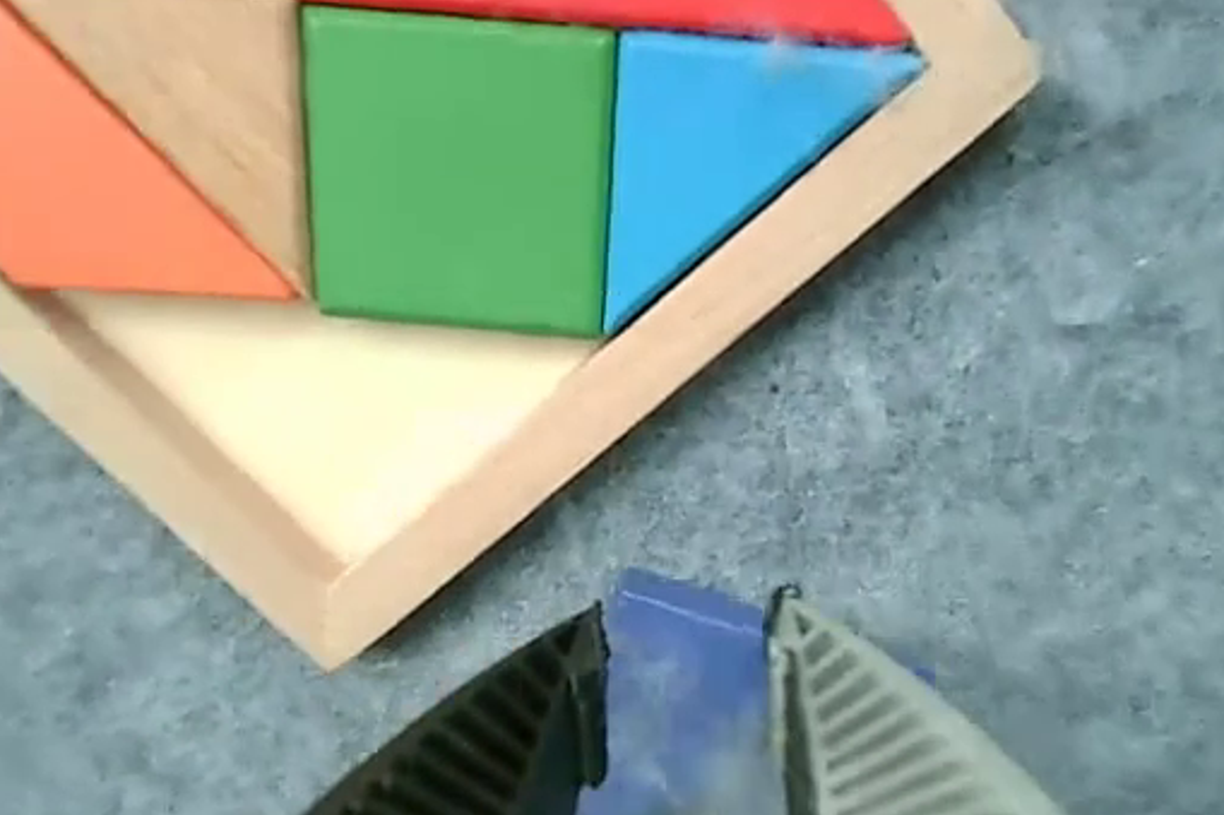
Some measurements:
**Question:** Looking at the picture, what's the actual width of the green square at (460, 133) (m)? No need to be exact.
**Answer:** about 0.04 m

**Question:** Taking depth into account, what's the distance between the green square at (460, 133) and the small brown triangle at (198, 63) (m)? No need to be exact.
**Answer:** about 0.03 m

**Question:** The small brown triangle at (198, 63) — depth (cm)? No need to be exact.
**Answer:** about 13 cm

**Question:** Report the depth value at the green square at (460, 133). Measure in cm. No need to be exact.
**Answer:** about 13 cm

